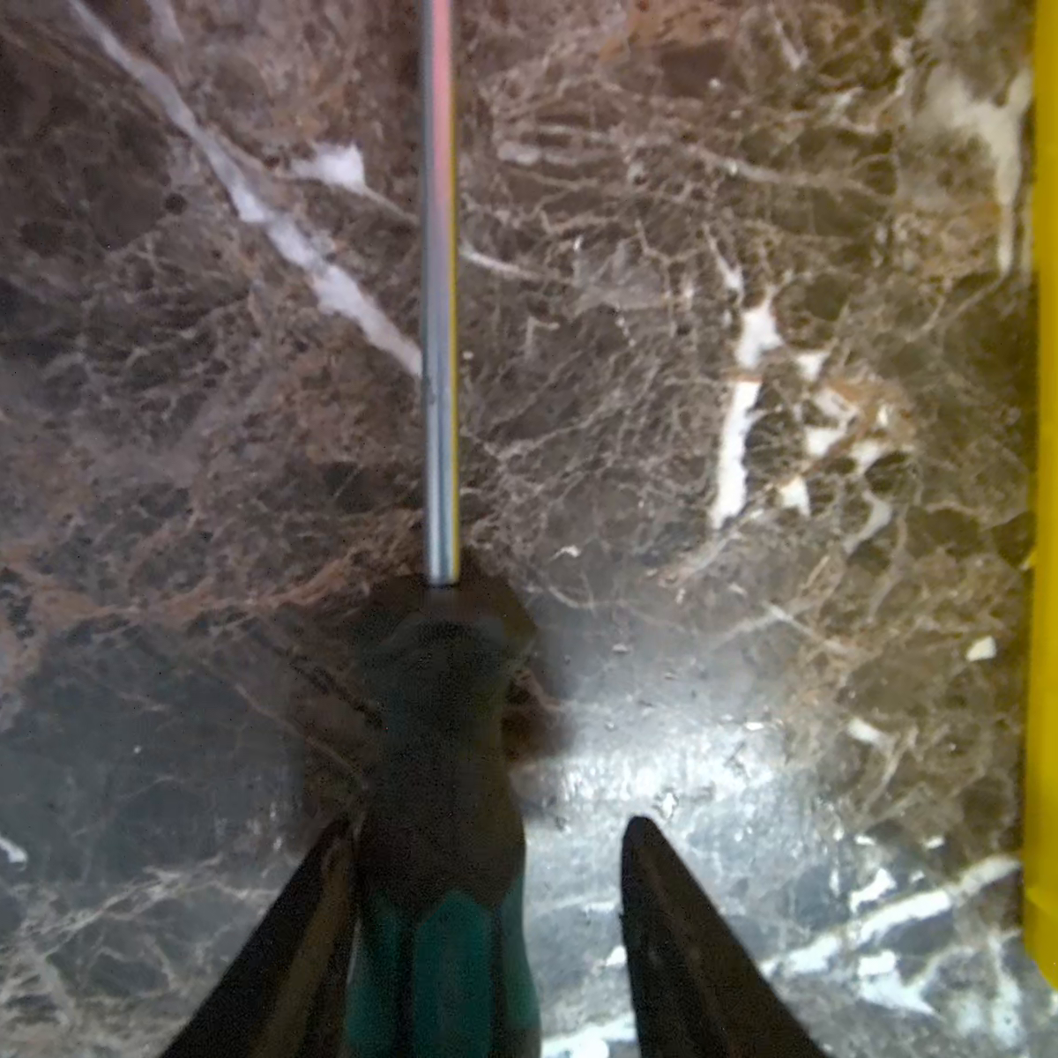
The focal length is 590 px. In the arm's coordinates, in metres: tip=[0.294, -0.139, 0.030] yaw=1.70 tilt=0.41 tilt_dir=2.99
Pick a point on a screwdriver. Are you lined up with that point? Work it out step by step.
Screwdriver: pixel (435, 823)
Going straight down, the gripper lands at: (494, 852)
Error right in the picture ≈ -0.010 m
Error up in the picture ≈ 0.008 m
Picture right, in the arm's axes = (cos(yaw), sin(yaw)) = (cos(1.70), sin(1.70)) = (-0.129, 0.992)
Picture up, in the arm's axes = (-sin(yaw), cos(yaw)) = (-0.992, -0.129)
Move = error right * picture right + error up * picture up = -0.010 * (-0.129, 0.992) + 0.008 * (-0.992, -0.129) = (-0.007, -0.011) m
New position = tip + move = (0.294, -0.139) + (-0.007, -0.011) = (0.287, -0.150) m
Distance to move = sqrt((-0.007)^2 + (-0.011)^2) = 0.013 m
Lined up (within 0.02 m)? 0.013 < 0.02, so yes
